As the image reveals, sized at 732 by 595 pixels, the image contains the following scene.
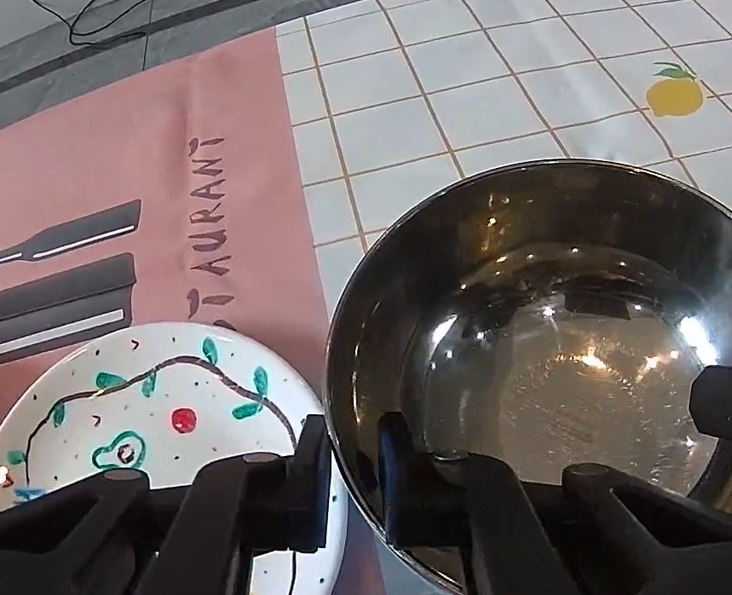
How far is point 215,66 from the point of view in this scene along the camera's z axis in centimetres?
36.8

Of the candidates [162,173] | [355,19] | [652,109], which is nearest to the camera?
[652,109]

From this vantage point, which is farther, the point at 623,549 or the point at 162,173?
the point at 162,173

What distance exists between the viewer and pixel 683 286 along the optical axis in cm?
17.4

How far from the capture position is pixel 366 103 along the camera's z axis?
32.0 centimetres

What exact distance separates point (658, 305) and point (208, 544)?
15.0cm

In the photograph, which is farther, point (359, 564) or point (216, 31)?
point (216, 31)

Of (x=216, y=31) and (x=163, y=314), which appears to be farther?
(x=216, y=31)

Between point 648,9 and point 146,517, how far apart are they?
0.390 metres

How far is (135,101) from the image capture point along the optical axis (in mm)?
365

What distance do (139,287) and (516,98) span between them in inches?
8.06

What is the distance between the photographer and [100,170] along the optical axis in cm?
32.9

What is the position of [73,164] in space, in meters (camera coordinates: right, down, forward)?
(-0.170, -0.077, 0.337)

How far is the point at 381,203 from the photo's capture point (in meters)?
0.278

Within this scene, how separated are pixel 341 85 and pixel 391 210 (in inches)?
3.99

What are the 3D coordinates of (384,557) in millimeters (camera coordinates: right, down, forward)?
(6, 83, 192)

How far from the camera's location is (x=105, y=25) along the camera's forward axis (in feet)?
4.260

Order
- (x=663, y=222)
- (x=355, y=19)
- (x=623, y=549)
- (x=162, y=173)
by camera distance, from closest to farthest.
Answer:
(x=623, y=549)
(x=663, y=222)
(x=162, y=173)
(x=355, y=19)

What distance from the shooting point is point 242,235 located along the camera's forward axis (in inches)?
10.98

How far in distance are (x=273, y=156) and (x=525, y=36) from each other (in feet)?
0.532

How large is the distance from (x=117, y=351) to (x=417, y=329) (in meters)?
0.130

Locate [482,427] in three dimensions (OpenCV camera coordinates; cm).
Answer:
(3.2, 3.6, 17.0)

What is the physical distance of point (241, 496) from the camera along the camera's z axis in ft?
0.296
